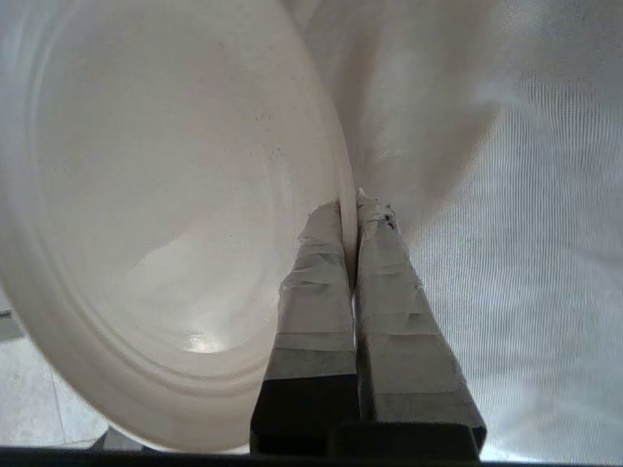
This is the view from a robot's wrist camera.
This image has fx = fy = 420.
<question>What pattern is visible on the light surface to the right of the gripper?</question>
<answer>Fine, closely spaced parallel lines.</answer>
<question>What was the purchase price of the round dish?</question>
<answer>The photo cannot show this.</answer>
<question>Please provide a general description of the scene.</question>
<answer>A gripper with two tape-wrapped fingers is positioned at the rim of a pale, round dish. Beside the dish is a light, fabric-like surface with soft shadows across it. A small area of light tiling is visible in the lower left corner.</answer>
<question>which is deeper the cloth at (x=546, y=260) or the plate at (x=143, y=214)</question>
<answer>the plate</answer>
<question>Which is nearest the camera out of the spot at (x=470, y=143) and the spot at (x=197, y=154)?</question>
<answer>the spot at (x=470, y=143)</answer>
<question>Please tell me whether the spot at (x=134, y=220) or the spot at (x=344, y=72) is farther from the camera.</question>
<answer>the spot at (x=134, y=220)</answer>
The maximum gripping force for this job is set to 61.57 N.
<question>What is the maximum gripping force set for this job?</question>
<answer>The maximum gripping force is set to 61.57 N.</answer>
